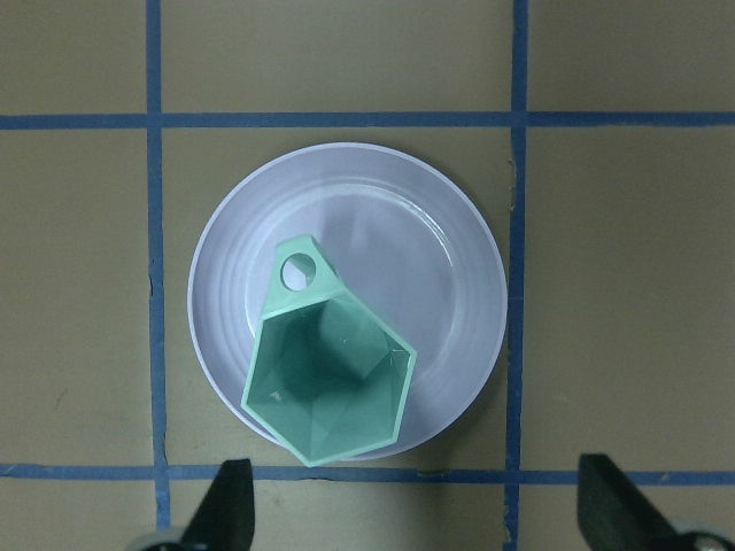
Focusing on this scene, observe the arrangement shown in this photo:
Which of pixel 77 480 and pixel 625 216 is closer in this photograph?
pixel 625 216

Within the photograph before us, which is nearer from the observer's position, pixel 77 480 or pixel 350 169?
pixel 350 169

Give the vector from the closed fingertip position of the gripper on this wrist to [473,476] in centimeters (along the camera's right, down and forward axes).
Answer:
(5.7, 7.7, 20.0)

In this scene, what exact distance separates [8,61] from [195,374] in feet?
0.803

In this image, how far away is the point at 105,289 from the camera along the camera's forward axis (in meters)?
0.362

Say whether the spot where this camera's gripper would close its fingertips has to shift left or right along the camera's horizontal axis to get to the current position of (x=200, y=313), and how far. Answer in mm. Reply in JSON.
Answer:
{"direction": "left", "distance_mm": 121}

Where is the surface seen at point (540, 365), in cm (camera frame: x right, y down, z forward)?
(11.3, 5.9, 35.4)

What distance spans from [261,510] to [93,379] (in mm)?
146

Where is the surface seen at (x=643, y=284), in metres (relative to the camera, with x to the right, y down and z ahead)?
(0.179, 0.004, 0.349)

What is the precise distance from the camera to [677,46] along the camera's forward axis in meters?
0.340

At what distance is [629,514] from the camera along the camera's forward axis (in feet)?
0.376

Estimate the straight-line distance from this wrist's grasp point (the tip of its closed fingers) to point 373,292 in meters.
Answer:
0.198

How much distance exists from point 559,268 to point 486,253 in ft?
0.182

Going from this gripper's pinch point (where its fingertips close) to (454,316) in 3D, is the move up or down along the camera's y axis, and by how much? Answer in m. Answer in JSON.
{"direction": "up", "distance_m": 0.032}

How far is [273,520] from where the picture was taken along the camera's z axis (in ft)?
1.204

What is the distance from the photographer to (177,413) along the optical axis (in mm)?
365

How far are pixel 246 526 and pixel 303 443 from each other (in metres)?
0.131

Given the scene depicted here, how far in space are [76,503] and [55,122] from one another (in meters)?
0.263

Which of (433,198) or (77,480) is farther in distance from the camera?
(77,480)

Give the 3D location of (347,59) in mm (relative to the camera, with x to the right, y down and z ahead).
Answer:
(-15, -143, 347)

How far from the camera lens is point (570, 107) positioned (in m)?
0.344

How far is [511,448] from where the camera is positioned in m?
0.358

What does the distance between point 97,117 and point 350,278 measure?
20.1 centimetres

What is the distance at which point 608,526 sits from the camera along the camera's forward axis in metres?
0.126

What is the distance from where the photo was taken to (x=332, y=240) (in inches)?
13.79
